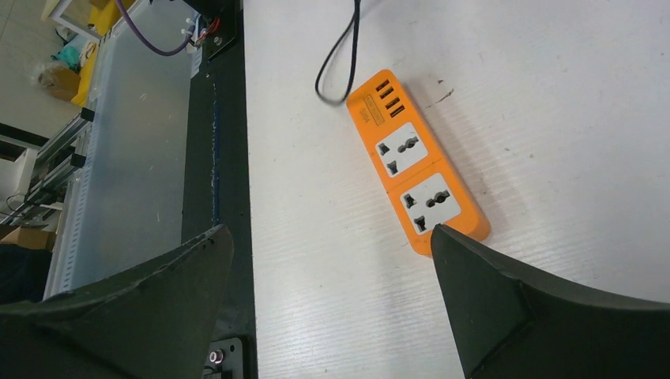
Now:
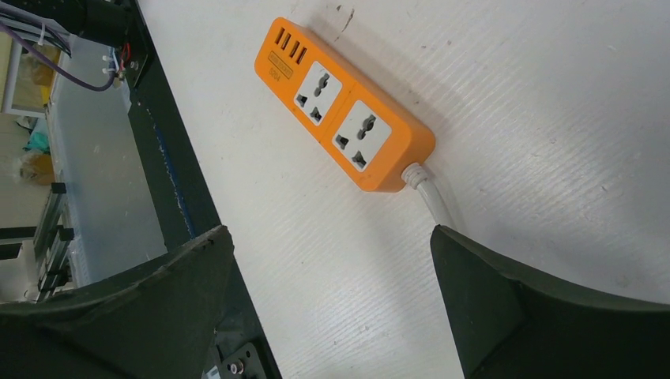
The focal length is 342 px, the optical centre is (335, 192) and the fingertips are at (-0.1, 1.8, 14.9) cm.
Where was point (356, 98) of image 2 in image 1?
[437, 170]
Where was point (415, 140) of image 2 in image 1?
[478, 228]
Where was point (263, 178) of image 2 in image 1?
[310, 195]
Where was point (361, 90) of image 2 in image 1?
[444, 166]
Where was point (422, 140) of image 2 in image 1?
[481, 228]
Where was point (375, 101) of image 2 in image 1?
[453, 180]
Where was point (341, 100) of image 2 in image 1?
[422, 166]
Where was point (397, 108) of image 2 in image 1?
[468, 193]
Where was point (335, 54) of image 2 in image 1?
[425, 121]
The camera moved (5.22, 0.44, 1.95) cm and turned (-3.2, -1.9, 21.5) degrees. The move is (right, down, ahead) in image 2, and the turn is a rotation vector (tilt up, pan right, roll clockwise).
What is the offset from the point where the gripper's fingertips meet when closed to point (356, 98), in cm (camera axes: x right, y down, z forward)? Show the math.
In image 1: (437, 170)
Lens distortion: small
Corrected for the turn = (437, 170) rotated by (3.2, 1.9, -21.5) degrees = (431, 112)
Parallax in x = 431 - 356 = 75 px
Pixels from centre = 431 - 335 = 96 px
Depth = (focal length * move right - pixels from centre * move ahead) / parallax = (342 * 5.22 - 96 * 1.95) / 75 = (1785.24 - 187.2) / 75 = 1598.04 / 75 = 21.3 cm
Right of the camera = (x - centre x) * depth / focal length = (356 - 335) * 21.3 / 342 = 1.3 cm
Down from the camera = (y - centre y) * depth / focal length = (98 - 192) * 21.3 / 342 = -5.9 cm
Offset = (right, down, depth) - fingertips = (1.3, -5.9, 21.3) - (-0.1, 1.8, 14.9) = (1.4, -7.7, 6.4) cm
Between the fingers? no
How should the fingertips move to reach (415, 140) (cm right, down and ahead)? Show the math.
In image 1: (478, 228)
Lens distortion: small
Corrected for the turn = (478, 228) rotated by (3.2, 1.9, -21.5) degrees = (491, 152)
Parallax in x = 491 - 415 = 76 px
Pixels from centre = 491 - 335 = 156 px
Depth = (focal length * move right - pixels from centre * move ahead) / parallax = (342 * 5.22 - 156 * 1.95) / 76 = (1785.24 - 304.2) / 76 = 1481.04 / 76 = 19.5 cm
Right of the camera = (x - centre x) * depth / focal length = (415 - 335) * 19.5 / 342 = 4.6 cm
Down from the camera = (y - centre y) * depth / focal length = (140 - 192) * 19.5 / 342 = -3.0 cm
Offset = (right, down, depth) - fingertips = (4.6, -3.0, 19.5) - (-0.1, 1.8, 14.9) = (4.7, -4.8, 4.6) cm
Between the fingers? no
